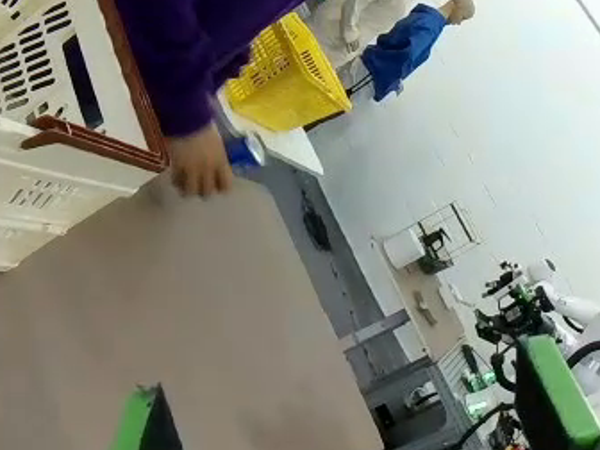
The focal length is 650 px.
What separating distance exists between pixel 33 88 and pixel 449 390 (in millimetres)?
1854

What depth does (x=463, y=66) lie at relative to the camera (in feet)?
12.212

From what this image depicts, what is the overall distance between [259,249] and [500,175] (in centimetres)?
288.5

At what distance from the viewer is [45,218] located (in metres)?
0.473

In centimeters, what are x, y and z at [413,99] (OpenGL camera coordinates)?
(68.8, 75.8, -383.1)

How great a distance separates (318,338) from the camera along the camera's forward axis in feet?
3.648

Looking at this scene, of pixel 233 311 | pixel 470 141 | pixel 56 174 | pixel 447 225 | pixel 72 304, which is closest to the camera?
pixel 56 174

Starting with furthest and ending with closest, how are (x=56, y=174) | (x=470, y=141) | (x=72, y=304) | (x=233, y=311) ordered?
(x=470, y=141) → (x=233, y=311) → (x=72, y=304) → (x=56, y=174)

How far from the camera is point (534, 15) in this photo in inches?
139.93

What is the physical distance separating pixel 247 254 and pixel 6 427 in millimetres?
590

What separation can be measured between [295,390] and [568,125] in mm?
3140

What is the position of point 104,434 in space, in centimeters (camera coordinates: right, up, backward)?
(-18.0, -19.6, -56.2)

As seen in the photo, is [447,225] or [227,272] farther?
[447,225]

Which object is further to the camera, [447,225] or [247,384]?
[447,225]

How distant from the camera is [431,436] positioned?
2.154m

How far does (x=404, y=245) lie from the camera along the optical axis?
235.9 cm

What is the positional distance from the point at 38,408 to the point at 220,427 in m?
0.267

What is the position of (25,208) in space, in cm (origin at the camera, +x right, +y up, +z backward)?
(-19.8, 1.0, -44.0)

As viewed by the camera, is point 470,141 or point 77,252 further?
point 470,141

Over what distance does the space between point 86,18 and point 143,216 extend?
1.123ft

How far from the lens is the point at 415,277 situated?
8.077ft

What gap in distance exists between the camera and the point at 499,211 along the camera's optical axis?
144.64 inches

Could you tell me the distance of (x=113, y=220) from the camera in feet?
2.482
